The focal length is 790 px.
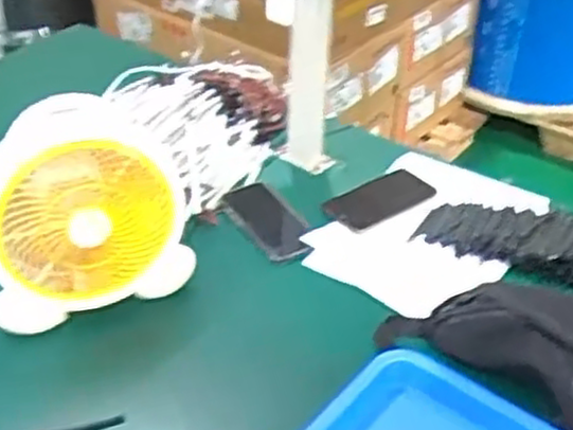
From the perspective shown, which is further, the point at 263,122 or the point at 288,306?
the point at 263,122

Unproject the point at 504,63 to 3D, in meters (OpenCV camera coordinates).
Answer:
(0.659, -0.459, 2.383)

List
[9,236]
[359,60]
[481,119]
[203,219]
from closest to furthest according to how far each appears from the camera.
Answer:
[9,236]
[203,219]
[359,60]
[481,119]

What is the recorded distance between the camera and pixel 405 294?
37.25 inches

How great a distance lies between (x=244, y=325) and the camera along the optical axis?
0.903 metres

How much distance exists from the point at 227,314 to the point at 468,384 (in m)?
0.283

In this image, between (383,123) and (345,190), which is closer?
(345,190)

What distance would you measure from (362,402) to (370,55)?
48.72 inches

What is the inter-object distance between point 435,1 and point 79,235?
1.537 m

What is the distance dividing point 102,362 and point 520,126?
1841mm

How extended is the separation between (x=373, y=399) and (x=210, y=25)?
126.9 cm

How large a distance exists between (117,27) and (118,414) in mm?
1510

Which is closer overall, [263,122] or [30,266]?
[30,266]

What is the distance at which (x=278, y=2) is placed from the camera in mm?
1006

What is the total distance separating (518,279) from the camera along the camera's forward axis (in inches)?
37.39

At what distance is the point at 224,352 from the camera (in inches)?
34.33

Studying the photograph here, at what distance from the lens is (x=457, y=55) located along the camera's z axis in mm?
2304

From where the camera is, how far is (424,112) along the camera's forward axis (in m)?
2.266

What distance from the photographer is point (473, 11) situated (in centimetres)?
230.6

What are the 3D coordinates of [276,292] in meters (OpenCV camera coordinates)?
(-0.011, 0.093, 0.939)

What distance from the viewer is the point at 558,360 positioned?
2.590ft

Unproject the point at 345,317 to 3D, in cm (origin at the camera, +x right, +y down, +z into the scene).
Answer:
(7.0, 12.0, 92.6)

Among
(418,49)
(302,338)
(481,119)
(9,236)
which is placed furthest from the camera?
(481,119)
